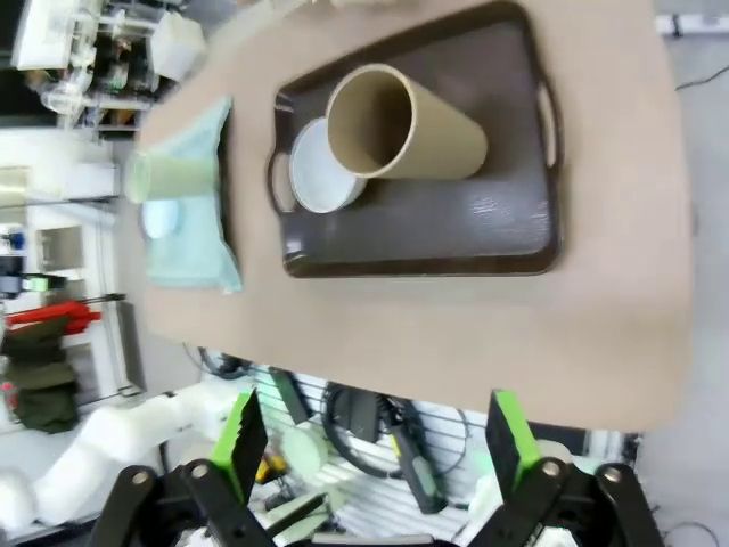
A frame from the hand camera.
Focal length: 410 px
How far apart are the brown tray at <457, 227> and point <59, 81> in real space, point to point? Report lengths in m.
approx. 3.491 metres
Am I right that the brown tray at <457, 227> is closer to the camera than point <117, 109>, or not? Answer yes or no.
yes
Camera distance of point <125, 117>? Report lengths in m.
approx. 2.876 metres
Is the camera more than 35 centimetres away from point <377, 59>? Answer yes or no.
yes
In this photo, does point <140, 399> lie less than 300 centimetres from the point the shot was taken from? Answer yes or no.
no
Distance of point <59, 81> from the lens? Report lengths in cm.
approx. 230.2 centimetres
